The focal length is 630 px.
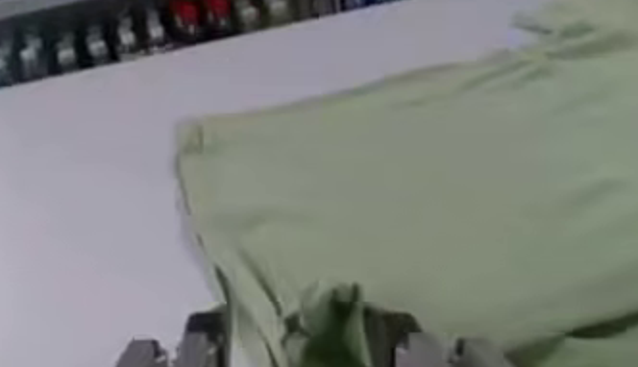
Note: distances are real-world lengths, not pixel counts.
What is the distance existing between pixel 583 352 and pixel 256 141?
10.29 inches

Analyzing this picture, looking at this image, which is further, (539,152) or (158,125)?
(158,125)

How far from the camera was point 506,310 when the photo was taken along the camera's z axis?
30.5 cm

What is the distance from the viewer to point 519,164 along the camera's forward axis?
41.0 cm

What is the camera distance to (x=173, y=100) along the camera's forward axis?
562 millimetres

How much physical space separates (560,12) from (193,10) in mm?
1000

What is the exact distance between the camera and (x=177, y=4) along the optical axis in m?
1.453

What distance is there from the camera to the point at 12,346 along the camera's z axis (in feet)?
1.068

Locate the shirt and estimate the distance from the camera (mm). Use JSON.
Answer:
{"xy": [565, 173], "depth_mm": 397}

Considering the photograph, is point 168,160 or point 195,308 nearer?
point 195,308

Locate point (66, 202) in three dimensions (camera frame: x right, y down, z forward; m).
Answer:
(-0.182, 0.014, 0.438)

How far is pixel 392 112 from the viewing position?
1.582 ft

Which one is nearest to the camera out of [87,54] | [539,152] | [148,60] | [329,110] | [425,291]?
[425,291]

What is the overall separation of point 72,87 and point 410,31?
341 mm

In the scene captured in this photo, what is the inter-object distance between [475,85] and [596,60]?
0.345 feet

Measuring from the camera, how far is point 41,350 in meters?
0.321

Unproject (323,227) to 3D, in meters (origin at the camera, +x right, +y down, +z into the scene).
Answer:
(0.002, 0.026, 0.374)

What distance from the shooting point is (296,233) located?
1.214ft
